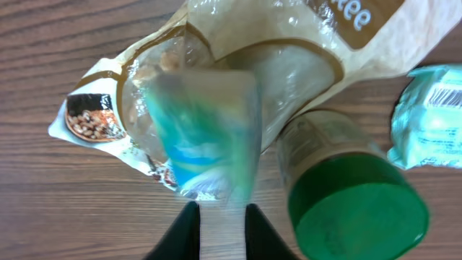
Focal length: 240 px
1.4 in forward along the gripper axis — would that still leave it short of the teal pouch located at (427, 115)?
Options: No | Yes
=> Yes
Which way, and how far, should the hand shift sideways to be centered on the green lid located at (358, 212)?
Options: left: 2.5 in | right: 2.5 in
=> right: 2.5 in
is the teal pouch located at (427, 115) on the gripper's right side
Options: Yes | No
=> Yes
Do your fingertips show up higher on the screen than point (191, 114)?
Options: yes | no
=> no
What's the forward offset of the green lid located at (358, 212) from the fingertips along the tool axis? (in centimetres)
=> 1.6 cm.
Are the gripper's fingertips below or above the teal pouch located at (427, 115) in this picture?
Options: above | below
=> below
